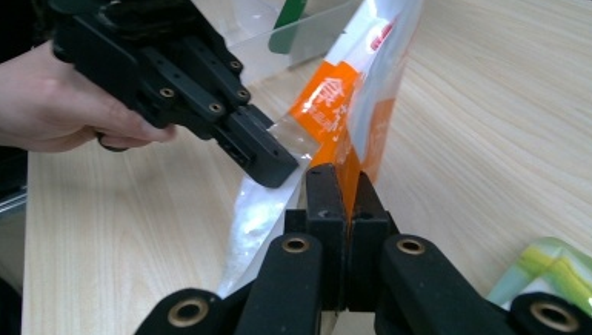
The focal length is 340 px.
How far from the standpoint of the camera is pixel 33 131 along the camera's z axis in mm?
196

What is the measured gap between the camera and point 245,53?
0.305 metres

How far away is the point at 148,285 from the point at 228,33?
0.312 metres

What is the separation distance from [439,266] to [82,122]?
193 mm

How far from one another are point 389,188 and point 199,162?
0.155 metres

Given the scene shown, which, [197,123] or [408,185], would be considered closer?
[197,123]

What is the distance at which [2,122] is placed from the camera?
0.194 meters

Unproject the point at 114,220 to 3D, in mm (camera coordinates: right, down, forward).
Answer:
(-136, 40, 251)

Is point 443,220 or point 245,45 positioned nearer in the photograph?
point 443,220

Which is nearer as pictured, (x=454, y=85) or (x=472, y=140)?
(x=472, y=140)

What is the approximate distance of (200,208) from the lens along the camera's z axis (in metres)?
0.248

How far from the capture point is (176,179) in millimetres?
270

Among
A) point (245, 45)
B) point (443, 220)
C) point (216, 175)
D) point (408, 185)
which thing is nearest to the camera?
point (443, 220)

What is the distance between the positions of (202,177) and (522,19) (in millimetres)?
382

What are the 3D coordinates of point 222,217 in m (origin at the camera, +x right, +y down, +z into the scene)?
(-0.053, 0.036, 0.240)

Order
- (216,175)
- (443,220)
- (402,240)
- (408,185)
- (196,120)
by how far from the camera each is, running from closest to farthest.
(402,240) < (196,120) < (443,220) < (408,185) < (216,175)

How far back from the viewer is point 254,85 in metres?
0.341

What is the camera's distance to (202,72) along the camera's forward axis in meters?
0.184

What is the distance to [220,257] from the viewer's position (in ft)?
0.722

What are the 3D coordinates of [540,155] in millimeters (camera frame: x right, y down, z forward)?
(179, -8, 241)

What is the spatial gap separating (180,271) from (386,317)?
179 mm

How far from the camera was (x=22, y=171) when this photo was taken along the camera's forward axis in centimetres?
113.7

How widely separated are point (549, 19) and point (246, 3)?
0.340 metres
